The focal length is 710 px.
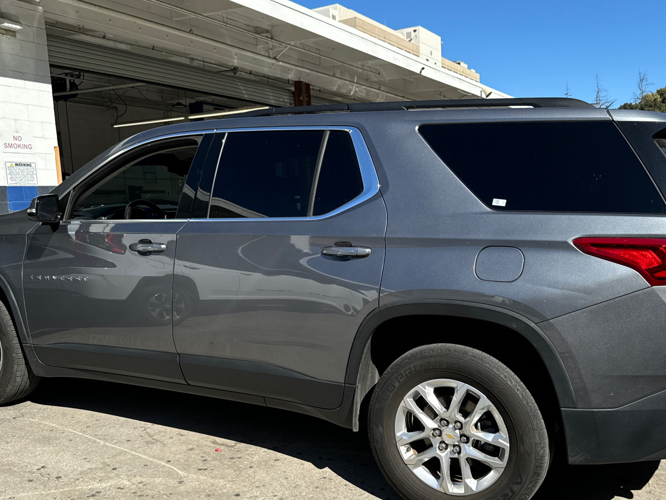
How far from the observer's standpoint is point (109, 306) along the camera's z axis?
4.17m

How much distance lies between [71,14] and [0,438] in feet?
28.9

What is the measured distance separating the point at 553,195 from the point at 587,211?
0.16 m

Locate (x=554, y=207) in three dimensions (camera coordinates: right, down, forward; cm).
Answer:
(94, -18, 302)

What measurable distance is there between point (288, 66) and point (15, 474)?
47.0ft

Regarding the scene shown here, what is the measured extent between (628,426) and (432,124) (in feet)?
5.29

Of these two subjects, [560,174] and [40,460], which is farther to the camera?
[40,460]

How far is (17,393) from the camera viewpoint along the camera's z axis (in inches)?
191

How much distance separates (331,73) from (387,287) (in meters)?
16.1

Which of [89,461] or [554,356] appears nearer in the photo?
[554,356]

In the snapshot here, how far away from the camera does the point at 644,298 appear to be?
281 cm

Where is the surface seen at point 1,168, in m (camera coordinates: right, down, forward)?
(-4.61, -1.12, 9.94)

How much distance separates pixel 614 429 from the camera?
9.52ft

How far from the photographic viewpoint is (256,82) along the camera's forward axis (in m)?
17.5

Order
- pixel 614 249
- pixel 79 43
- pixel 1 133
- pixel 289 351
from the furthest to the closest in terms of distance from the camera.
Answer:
1. pixel 79 43
2. pixel 1 133
3. pixel 289 351
4. pixel 614 249

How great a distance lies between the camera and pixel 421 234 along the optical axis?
3240 millimetres

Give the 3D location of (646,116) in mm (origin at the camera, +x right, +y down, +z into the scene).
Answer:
(1350, -571, 3096)

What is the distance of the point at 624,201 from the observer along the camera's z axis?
2925 millimetres

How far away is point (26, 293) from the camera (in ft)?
15.0

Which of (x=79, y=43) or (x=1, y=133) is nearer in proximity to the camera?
(x=1, y=133)

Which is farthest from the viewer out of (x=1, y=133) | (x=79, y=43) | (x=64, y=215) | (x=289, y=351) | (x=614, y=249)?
(x=79, y=43)

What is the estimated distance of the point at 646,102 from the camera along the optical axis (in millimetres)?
45783

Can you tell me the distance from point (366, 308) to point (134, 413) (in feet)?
7.76
